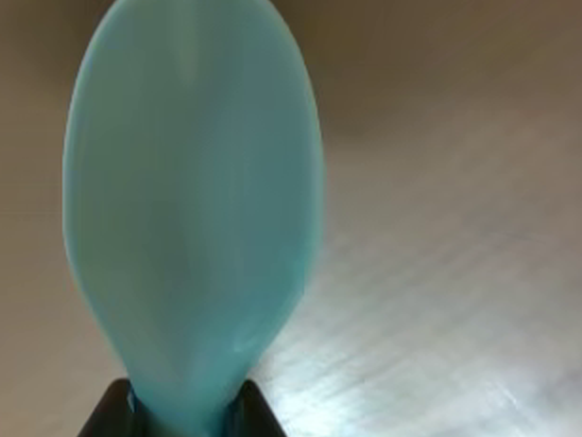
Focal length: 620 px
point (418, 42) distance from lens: 13.4 centimetres
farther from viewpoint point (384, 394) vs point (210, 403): point (384, 394)
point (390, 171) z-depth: 14.2 centimetres
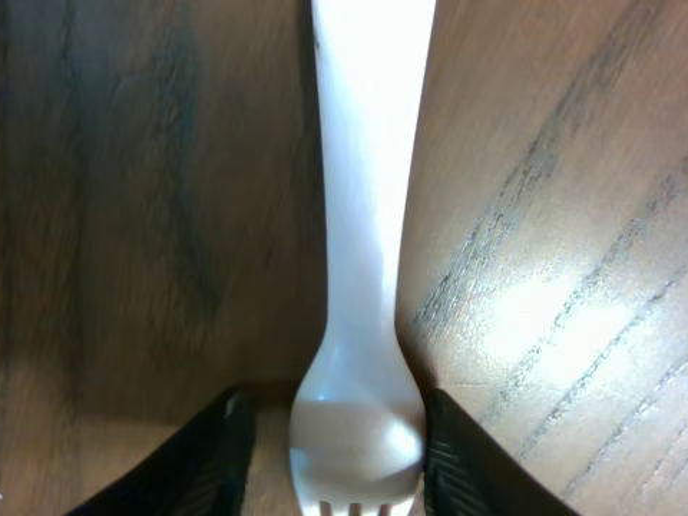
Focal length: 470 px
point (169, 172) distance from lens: 8.0 centimetres
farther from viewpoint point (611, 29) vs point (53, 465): point (53, 465)
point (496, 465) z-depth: 6.4 centimetres
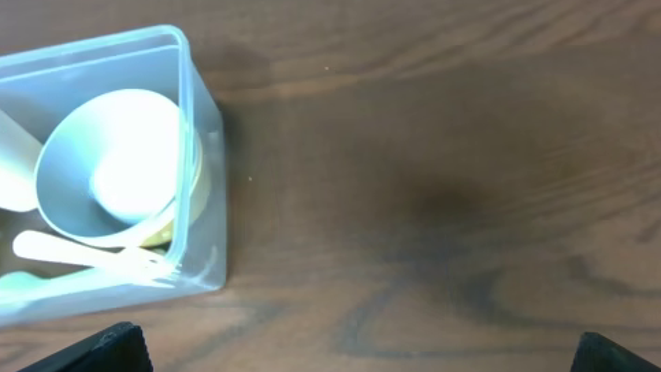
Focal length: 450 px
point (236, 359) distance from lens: 31.6 centimetres
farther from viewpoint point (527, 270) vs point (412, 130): point (412, 130)
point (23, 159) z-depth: 35.4 centimetres
